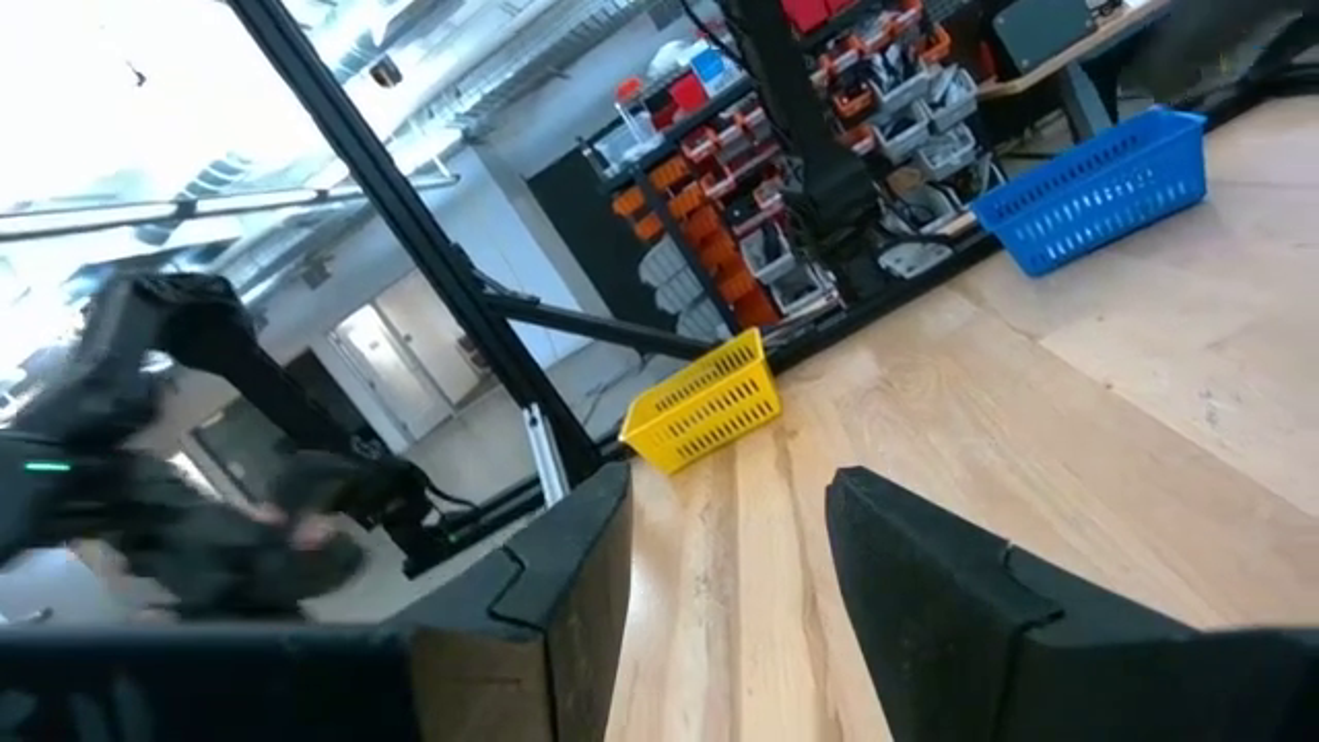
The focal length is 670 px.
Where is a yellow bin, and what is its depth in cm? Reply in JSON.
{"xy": [693, 413], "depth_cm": 60.8}
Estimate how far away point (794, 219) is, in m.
0.658
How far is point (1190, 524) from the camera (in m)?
0.266
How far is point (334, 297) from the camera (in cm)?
442.9
